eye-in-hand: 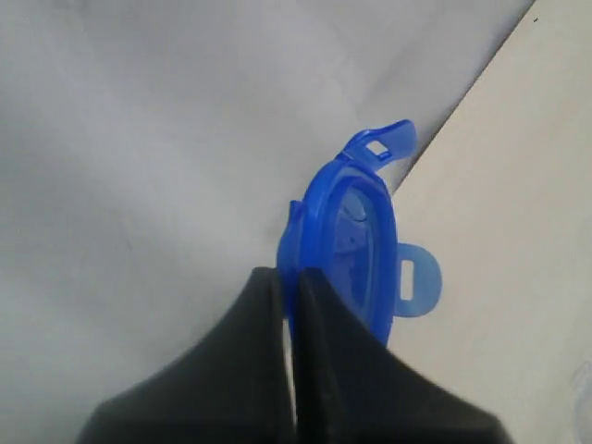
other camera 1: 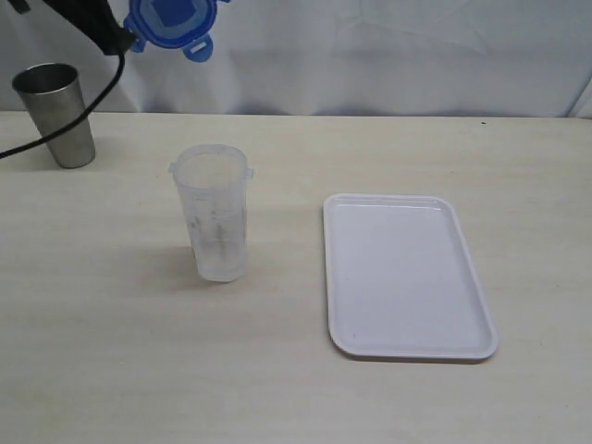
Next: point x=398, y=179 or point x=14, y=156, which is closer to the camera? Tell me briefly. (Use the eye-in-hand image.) Should be point x=14, y=156.
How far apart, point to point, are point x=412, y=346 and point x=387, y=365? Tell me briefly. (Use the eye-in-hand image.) Roughly 42.7 cm in a straight line.
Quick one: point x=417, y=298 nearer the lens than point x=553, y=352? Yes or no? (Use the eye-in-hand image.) no
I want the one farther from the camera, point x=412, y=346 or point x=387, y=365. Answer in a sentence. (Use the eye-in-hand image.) Point x=412, y=346 lies farther out.
